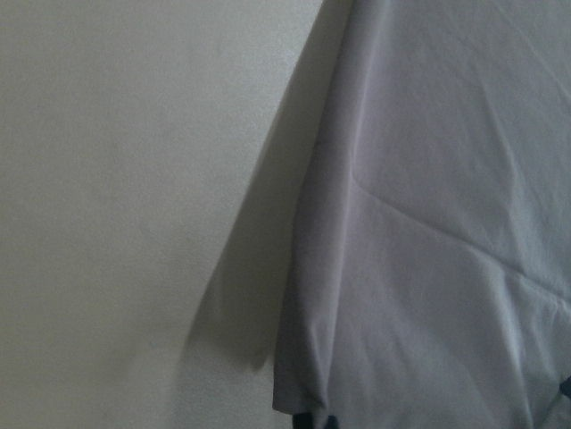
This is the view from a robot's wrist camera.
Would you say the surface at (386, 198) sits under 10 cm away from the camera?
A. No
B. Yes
A. No

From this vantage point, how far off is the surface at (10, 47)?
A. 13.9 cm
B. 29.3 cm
A. 13.9 cm

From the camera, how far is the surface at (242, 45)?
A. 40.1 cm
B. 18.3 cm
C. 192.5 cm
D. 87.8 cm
B. 18.3 cm

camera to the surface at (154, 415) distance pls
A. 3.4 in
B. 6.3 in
B. 6.3 in

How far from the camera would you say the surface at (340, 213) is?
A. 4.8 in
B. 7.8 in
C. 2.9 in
B. 7.8 in

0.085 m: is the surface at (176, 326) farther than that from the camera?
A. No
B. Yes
B. Yes

